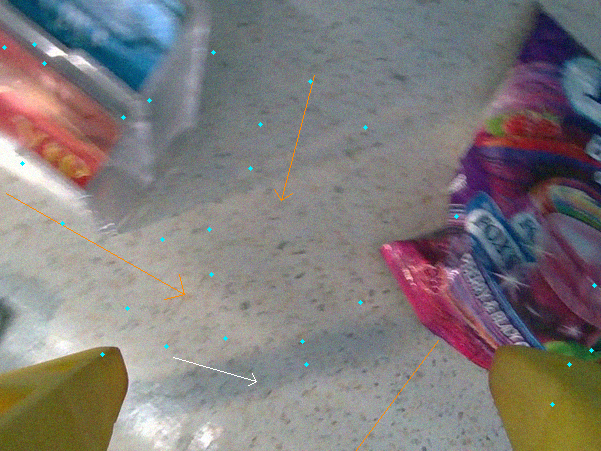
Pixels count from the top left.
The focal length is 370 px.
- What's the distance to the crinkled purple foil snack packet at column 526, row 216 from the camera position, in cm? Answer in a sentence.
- The depth of the crinkled purple foil snack packet at column 526, row 216 is 14.0 centimetres.
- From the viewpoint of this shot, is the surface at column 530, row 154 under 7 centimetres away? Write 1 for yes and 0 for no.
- 0
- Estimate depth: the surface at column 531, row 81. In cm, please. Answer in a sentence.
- Relative to the camera, the surface at column 531, row 81 sits at a depth of 15.5 centimetres.
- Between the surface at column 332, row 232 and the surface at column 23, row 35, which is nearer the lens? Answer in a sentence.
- Of the surface at column 23, row 35 and the surface at column 332, row 232, nearest the camera position is the surface at column 23, row 35.
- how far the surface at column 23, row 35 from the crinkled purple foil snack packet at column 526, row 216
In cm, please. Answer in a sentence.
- Taking depth into account, the surface at column 23, row 35 and the crinkled purple foil snack packet at column 526, row 216 are 17.6 centimetres apart.
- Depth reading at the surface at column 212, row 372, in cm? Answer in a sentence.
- The range from the camera to the surface at column 212, row 372 is 16.4 centimetres.
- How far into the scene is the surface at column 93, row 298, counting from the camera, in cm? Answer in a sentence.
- Looking through the camera, the surface at column 93, row 298 is about 15.7 centimetres away.
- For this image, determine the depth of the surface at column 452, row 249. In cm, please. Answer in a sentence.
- From the viewpoint of this photo, the surface at column 452, row 249 is 14.9 centimetres away.
